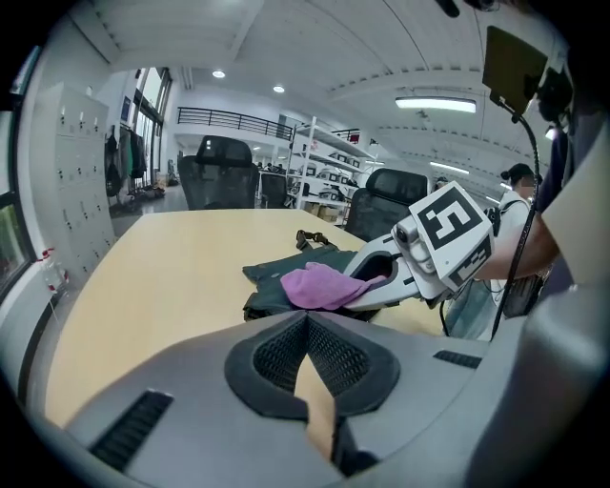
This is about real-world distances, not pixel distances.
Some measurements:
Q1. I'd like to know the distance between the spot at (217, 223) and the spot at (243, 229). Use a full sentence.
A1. Between the spot at (217, 223) and the spot at (243, 229), the distance is 13.9 cm.

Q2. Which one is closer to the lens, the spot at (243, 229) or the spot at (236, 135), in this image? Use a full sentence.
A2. In the depth comparison of the spot at (243, 229) and the spot at (236, 135), the closer one is the spot at (243, 229).

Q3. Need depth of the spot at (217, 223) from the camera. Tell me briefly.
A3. The depth of the spot at (217, 223) is 58.7 cm.

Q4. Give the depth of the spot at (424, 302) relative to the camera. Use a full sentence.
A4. In this image, the depth of the spot at (424, 302) is roughly 33.0 cm.

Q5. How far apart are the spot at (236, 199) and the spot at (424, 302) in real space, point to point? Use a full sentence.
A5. The distance from the spot at (236, 199) to the spot at (424, 302) is 108.8 cm.

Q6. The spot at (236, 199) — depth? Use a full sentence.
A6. In camera coordinates, the spot at (236, 199) has a depth of 89.3 cm.

